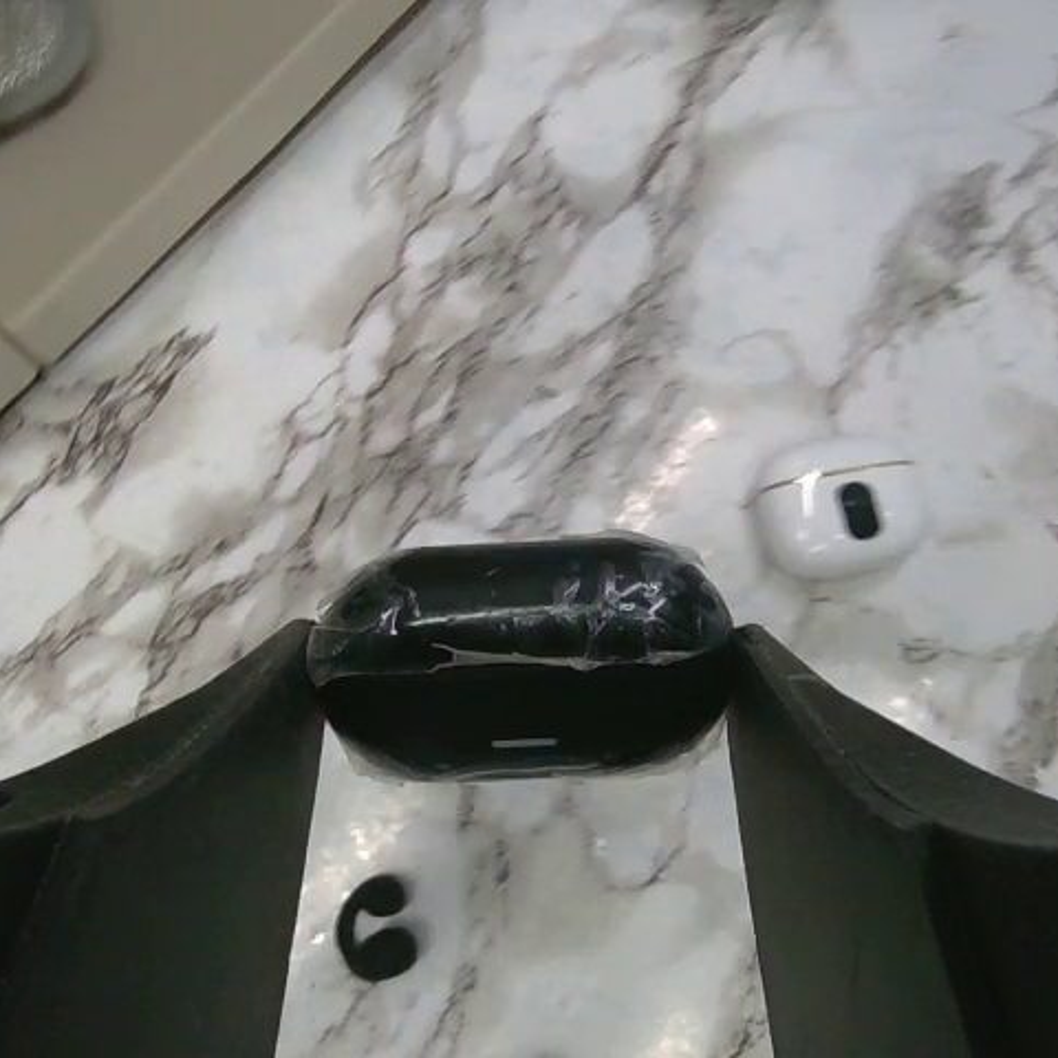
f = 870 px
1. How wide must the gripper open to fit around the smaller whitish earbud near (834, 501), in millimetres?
around 53 mm
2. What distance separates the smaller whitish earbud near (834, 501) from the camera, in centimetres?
around 26.8 cm
